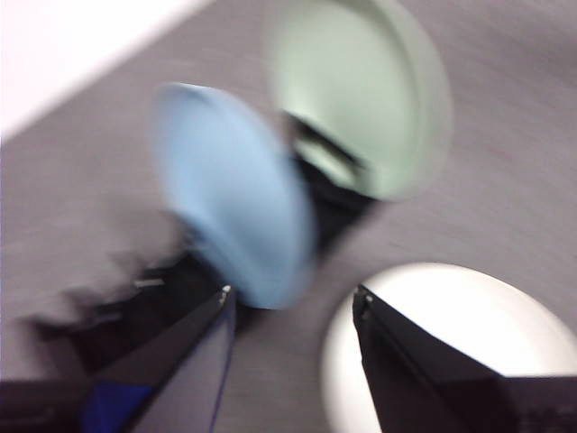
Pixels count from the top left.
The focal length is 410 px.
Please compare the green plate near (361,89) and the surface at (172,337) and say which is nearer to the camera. the surface at (172,337)
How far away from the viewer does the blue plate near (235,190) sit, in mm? Maybe 410 millimetres.
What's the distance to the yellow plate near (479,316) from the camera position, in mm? Roughly 376 millimetres.
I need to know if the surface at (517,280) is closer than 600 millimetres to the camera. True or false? True
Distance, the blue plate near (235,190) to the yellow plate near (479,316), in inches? roughly 10.2 inches
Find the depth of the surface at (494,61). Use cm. 53.5 centimetres.
